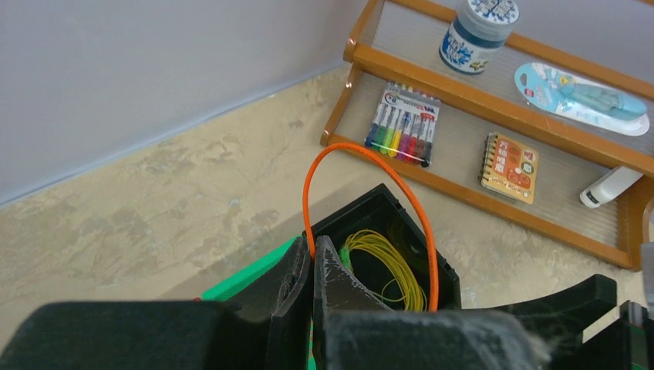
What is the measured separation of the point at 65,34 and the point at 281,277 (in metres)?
0.364

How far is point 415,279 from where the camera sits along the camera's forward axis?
0.428m

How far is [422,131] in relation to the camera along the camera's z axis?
512mm

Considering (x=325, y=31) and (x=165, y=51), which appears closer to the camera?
(x=165, y=51)

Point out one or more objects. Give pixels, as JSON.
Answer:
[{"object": "orange cable", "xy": [347, 145]}]

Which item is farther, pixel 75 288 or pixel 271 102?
pixel 271 102

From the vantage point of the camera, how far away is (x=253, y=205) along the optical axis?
46.1 cm

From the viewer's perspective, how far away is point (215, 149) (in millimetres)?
490

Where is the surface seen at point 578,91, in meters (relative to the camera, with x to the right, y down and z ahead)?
(0.296, -0.116, 0.394)

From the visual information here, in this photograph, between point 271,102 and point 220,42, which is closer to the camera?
point 220,42

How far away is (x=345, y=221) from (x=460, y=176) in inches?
8.31

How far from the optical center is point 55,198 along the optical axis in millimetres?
431

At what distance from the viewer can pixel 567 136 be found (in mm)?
376

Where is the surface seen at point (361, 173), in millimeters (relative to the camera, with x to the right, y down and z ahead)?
(45, -23, 504)

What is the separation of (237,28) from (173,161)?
204 millimetres

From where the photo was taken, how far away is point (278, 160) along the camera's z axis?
1.626 feet

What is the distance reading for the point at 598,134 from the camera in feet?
1.267
